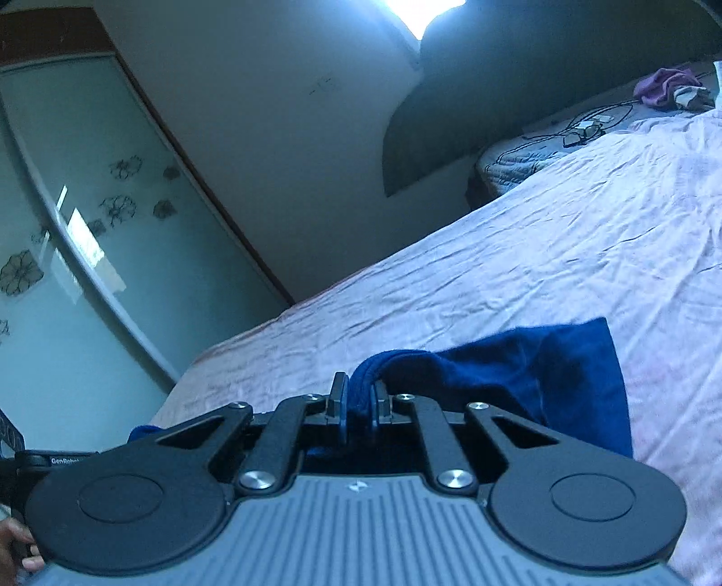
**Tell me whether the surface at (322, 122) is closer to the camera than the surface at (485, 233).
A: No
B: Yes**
A: No

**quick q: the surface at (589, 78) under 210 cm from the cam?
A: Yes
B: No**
A: Yes

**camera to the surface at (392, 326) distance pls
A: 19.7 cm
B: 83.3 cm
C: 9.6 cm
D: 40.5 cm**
D: 40.5 cm

